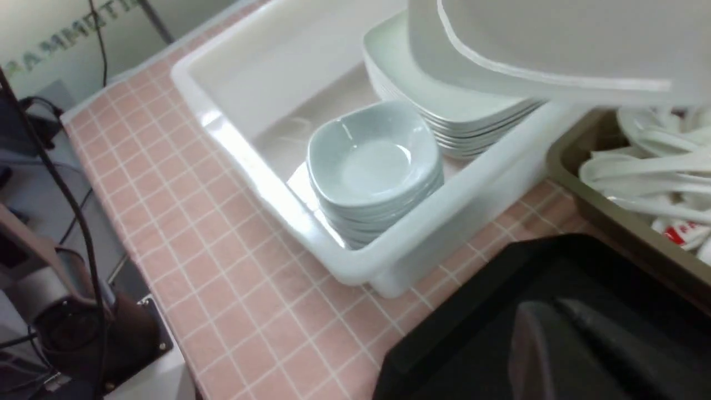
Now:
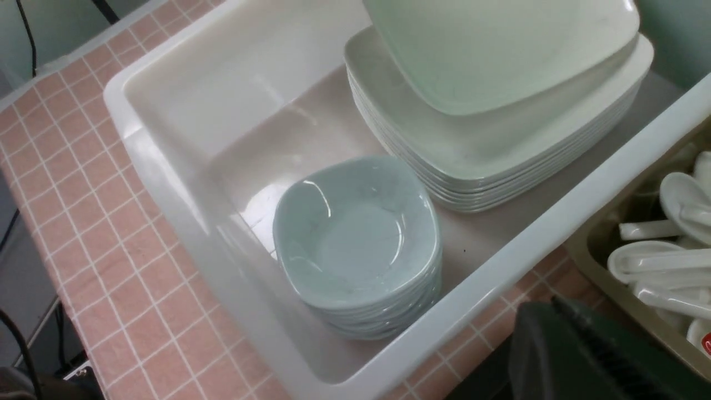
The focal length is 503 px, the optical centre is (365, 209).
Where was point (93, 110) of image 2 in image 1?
[154, 107]
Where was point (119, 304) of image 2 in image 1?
[176, 249]
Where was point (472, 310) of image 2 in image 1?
[463, 194]
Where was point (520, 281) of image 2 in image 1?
[512, 209]
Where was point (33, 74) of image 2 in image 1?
[104, 85]
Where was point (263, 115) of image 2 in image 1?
[297, 98]
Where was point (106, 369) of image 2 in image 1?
[166, 297]
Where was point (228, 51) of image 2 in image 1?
[271, 40]
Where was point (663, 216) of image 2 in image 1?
[627, 143]
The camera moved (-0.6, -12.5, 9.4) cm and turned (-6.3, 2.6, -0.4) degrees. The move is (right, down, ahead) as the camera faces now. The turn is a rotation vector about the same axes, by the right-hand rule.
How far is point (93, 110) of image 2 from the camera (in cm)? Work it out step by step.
In image 1: (154, 107)
Lens distortion: small
Without the rotation = (154, 107) rotated by (6.3, -2.6, 0.4) degrees = (121, 43)
Disparity in y = 43 - 110 = -67 px
Pixels from centre = 43 - 209 = -166 px
Depth = (focal length × move down - pixels from centre × move ahead) / disparity = (503 × (-12.5) - (-166) × 9.4) / (-67) = (-6287.5 - (-1560.4)) / (-67) = -4727.1 / (-67) = 70.6 cm
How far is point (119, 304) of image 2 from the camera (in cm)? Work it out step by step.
In image 1: (176, 249)
Lens distortion: small
Without the rotation = (176, 249) rotated by (6.3, -2.6, 0.4) degrees = (150, 192)
Disparity in y = 192 - 304 = -112 px
Pixels from centre = 192 - 209 = -17 px
Depth = (focal length × move down - pixels from centre × move ahead) / disparity = (503 × (-12.5) - (-17) × 9.4) / (-112) = (-6287.5 - (-159.8)) / (-112) = -6127.7 / (-112) = 54.7 cm
